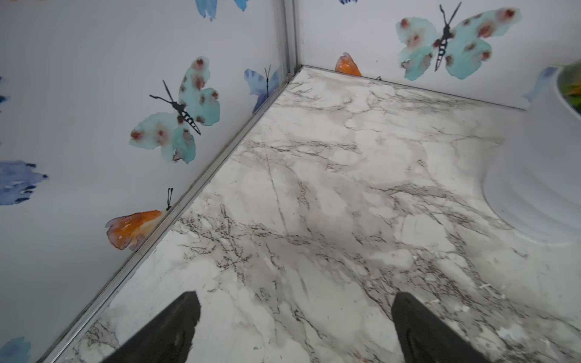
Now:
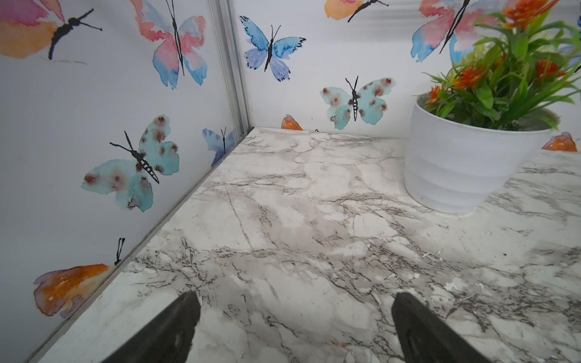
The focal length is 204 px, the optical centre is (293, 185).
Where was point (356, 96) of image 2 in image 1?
[448, 35]
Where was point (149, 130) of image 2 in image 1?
[188, 77]
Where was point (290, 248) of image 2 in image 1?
[325, 240]
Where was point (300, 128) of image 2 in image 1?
[358, 73]
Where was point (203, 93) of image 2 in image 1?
[246, 22]
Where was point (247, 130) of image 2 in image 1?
[294, 68]
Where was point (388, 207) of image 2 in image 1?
[452, 212]
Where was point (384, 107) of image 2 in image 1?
[486, 55]
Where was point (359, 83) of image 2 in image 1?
[460, 14]
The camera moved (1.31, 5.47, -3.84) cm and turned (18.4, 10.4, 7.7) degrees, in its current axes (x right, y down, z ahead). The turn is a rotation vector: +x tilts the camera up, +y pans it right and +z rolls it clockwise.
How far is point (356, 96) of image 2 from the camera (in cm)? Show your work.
Match in image 1: (448, 35)
Lens distortion: small, but non-square pixels can throw off triangulation
Estimated depth ≈ 44.9 cm
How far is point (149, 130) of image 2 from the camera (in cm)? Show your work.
Match in image 1: (188, 77)
Lens distortion: small, but non-square pixels can throw off triangulation
Estimated depth ≈ 31.7 cm
